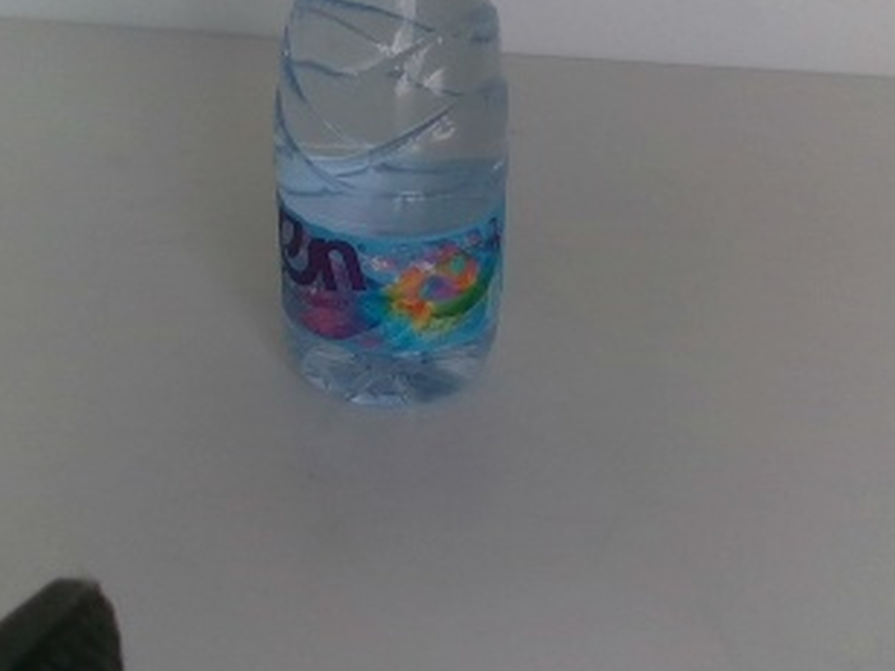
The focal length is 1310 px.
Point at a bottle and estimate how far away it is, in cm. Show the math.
Location: (390, 82)
Endpoints: (276, 104), (505, 94)
Span in the image = sqrt((505 - 276)^2 + (104 - 94)^2) = 229 px
True span ≈ 6.3 cm
Distance = focal length * true span / span in the image = 1310 * 6.3 / 229 = 36.0 cm
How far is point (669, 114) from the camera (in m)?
0.589
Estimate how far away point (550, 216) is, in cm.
50.2
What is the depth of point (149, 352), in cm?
41.1
